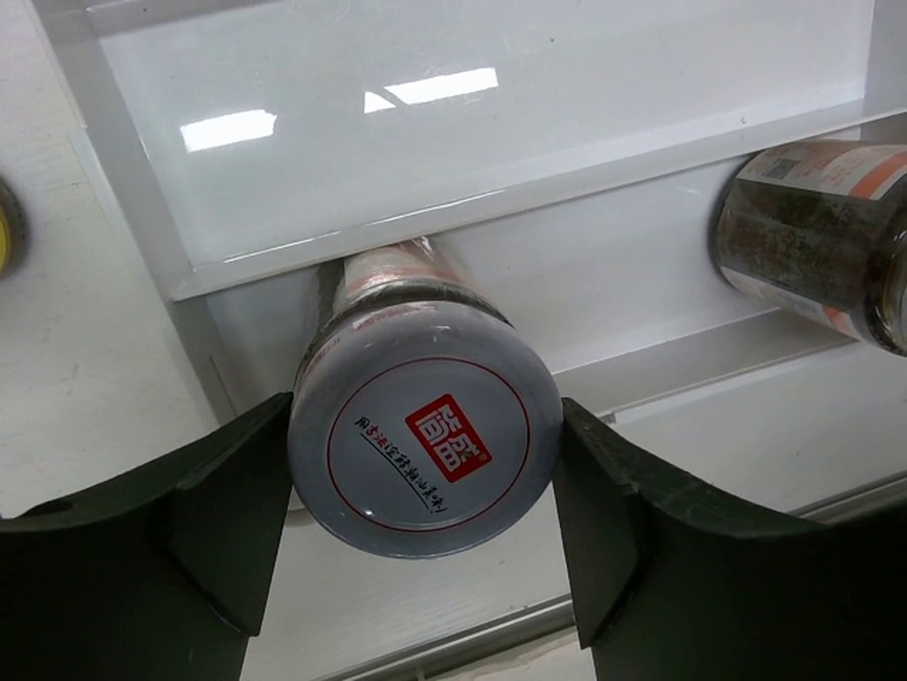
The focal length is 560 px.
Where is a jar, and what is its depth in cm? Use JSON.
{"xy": [808, 237], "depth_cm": 17.7}
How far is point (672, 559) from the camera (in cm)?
7.1
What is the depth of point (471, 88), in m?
0.186
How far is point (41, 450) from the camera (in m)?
0.203
